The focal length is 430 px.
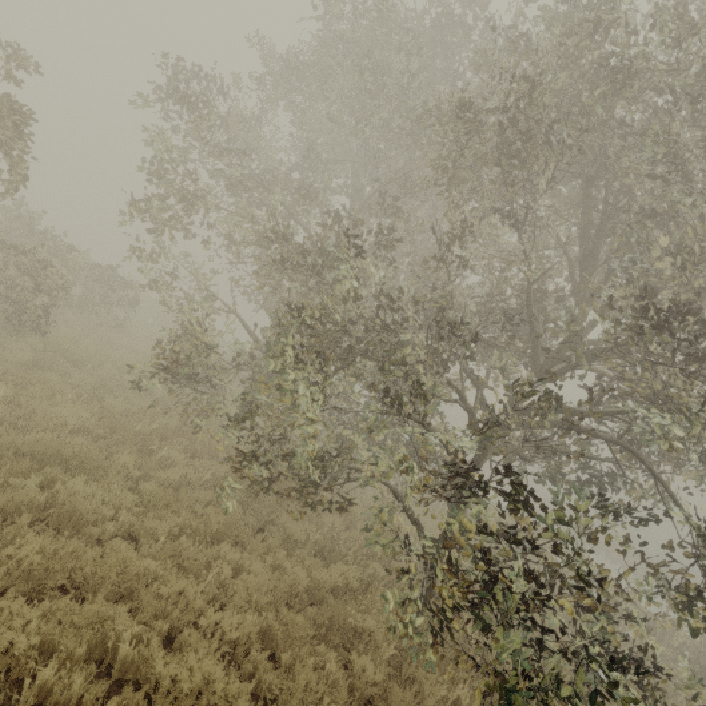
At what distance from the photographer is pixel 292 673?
6118 millimetres

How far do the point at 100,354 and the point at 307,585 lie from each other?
1053cm

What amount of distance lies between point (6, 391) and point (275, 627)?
6911mm

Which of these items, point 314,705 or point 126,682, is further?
point 314,705

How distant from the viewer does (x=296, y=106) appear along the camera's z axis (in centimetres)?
1287

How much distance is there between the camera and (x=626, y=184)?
6831 mm

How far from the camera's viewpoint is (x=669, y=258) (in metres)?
5.06

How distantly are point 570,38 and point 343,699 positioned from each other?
994 centimetres

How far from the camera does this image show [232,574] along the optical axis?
25.1 feet

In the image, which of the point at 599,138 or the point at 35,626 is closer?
the point at 35,626

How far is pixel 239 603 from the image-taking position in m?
6.56

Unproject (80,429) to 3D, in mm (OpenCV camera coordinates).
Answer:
(-5755, 1579, 9586)

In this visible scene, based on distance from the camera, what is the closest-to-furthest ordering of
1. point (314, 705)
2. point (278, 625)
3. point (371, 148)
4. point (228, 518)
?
point (314, 705)
point (278, 625)
point (228, 518)
point (371, 148)

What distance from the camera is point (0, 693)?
427 centimetres

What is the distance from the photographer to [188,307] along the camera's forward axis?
981 cm

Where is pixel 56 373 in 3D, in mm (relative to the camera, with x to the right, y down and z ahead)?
(-7619, 469, 11601)

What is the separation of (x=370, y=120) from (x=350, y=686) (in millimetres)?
11177

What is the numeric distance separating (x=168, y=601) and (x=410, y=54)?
11064 mm

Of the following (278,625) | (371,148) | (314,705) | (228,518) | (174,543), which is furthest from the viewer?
(371,148)

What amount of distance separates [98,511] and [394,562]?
654cm

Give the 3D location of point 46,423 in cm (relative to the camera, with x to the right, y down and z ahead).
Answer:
(-569, 128, 843)

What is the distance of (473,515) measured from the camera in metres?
5.45

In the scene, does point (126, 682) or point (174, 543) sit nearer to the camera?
point (126, 682)
